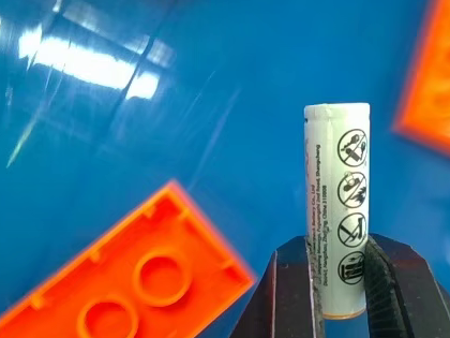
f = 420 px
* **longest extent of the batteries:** 0.048m.
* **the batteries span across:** 0.014m.
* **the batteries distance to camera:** 0.092m.
